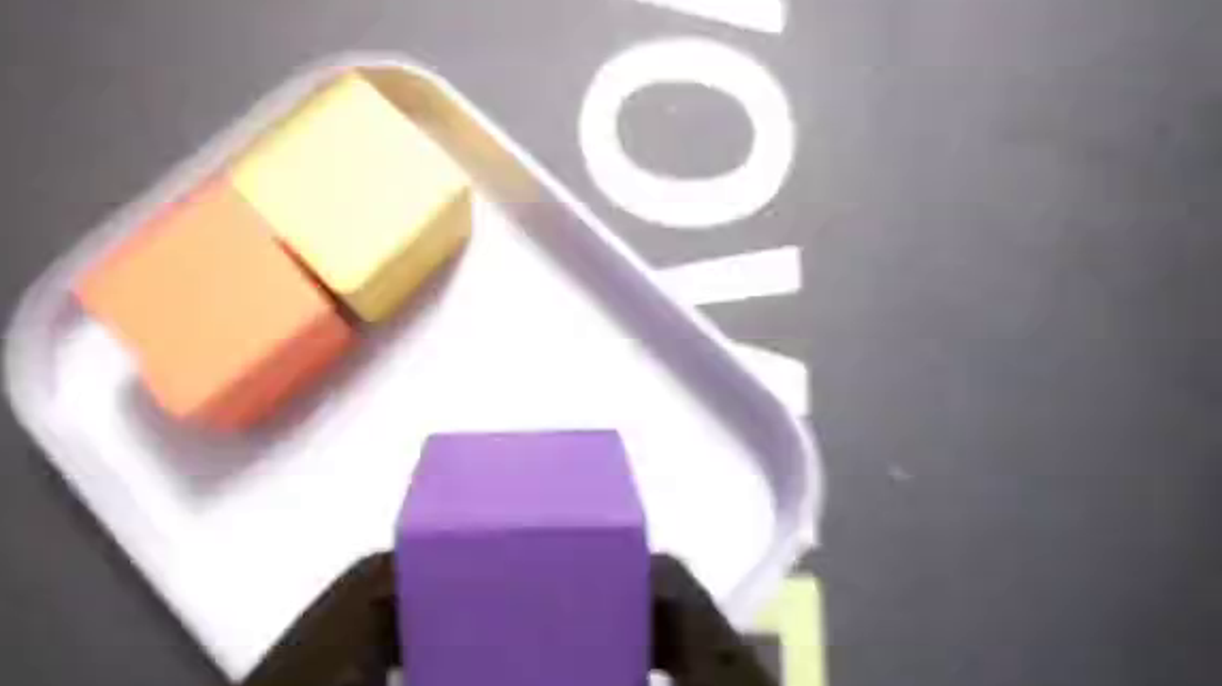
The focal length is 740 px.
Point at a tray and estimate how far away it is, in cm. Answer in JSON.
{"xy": [547, 329], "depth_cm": 11.2}
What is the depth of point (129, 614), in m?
0.101
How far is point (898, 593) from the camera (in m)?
0.106
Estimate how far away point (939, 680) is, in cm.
10.6
